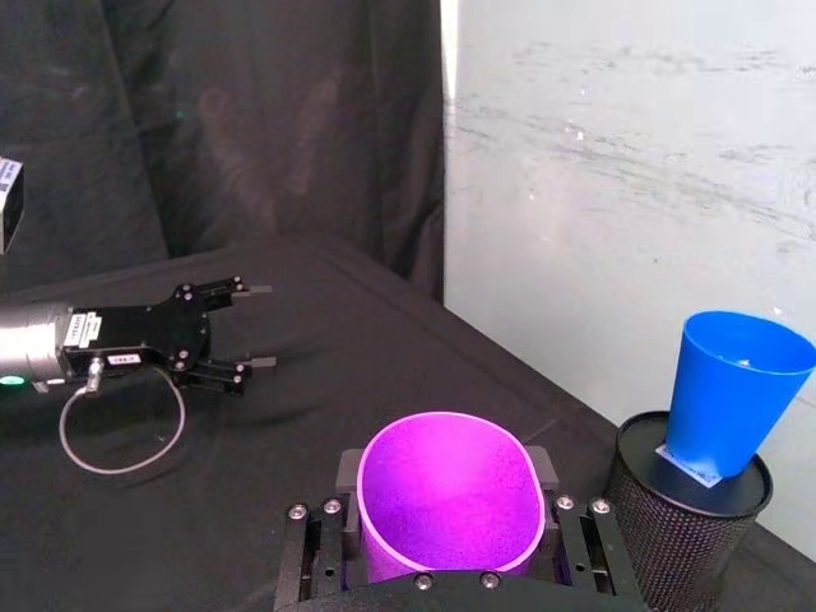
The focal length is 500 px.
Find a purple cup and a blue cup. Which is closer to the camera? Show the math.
Purple cup: pixel (449, 491), depth ≈ 16.6 cm
Blue cup: pixel (727, 395), depth ≈ 24.9 cm
Compare the depths: 16.6 < 24.9
Closer to the camera: purple cup
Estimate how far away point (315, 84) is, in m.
0.80
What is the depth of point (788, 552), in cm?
34.5
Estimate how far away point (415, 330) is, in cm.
60.4
